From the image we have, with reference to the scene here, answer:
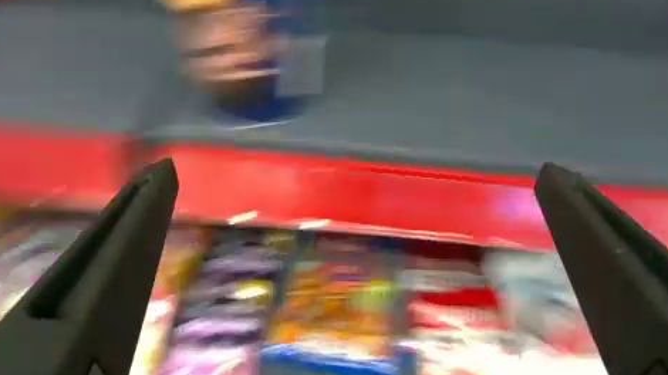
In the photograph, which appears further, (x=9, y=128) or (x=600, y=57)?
(x=600, y=57)

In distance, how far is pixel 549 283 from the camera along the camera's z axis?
2.036ft

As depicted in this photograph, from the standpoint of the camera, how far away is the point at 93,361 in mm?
76

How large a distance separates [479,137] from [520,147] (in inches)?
0.90

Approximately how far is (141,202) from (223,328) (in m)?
0.52

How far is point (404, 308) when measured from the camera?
2.001 feet

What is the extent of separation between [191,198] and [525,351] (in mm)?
490

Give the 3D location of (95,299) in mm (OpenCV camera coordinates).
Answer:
(-41, 19, 79)

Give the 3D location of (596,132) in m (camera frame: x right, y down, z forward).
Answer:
(0.154, -0.032, 0.276)

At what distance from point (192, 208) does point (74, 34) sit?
174 mm

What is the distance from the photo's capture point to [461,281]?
63.5 centimetres

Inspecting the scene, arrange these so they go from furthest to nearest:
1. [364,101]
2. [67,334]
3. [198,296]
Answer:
1. [198,296]
2. [364,101]
3. [67,334]

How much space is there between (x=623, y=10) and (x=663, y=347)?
41.9cm

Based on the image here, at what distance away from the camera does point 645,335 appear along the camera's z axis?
0.08 metres

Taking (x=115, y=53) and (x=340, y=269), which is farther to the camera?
(x=340, y=269)

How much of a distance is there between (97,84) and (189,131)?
8.2 cm

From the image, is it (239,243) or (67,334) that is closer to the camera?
(67,334)

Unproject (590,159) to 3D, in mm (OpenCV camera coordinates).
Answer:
(140, -15, 256)

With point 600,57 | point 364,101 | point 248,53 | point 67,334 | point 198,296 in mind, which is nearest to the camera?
point 67,334

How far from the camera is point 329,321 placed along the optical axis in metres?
0.58

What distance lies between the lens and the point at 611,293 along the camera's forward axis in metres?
0.09

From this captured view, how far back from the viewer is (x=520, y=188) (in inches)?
9.75

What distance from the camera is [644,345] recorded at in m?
0.08
